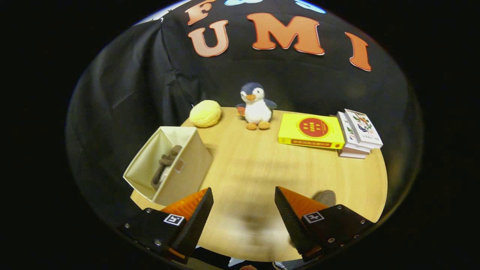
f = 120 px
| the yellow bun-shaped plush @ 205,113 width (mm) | 156 |
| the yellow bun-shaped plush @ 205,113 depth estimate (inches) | 22 |
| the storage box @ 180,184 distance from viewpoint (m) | 0.29 |
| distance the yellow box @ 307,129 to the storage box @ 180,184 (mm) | 483 |
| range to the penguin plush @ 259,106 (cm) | 49 |
